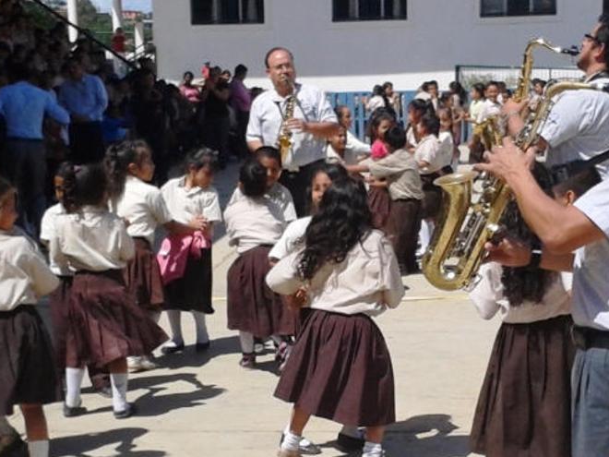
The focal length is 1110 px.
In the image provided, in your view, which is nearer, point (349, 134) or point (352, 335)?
point (352, 335)

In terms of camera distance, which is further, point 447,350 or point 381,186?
point 381,186

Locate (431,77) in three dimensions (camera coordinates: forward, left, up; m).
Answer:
(23.53, -2.70, 3.22)

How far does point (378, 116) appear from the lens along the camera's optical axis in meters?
9.51

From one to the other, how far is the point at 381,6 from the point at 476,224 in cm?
2060

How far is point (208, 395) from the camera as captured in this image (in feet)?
21.1

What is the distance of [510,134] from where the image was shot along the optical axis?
4057mm

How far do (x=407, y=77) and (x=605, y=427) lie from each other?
20.7m

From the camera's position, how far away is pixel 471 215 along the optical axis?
3590 mm

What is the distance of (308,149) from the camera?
25.0 ft

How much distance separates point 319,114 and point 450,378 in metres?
2.16

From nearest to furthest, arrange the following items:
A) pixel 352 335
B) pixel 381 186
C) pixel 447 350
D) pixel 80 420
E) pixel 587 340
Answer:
pixel 587 340, pixel 352 335, pixel 80 420, pixel 447 350, pixel 381 186

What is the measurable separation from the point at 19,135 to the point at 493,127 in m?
7.64

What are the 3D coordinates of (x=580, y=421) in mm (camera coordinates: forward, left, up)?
(3300, -827, -577)

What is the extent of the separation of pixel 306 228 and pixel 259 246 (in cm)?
162

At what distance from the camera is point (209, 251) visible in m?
7.22

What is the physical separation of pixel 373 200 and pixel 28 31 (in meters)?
5.96

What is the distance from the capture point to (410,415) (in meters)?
5.94

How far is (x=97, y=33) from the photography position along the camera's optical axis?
34.9 m

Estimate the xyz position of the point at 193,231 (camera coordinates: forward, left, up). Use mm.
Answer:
(6951, 696, -17)

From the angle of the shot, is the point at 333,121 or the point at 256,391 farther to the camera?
the point at 333,121

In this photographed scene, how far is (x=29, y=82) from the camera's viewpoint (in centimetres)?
1081

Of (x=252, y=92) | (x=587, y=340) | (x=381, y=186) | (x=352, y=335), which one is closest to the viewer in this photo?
(x=587, y=340)
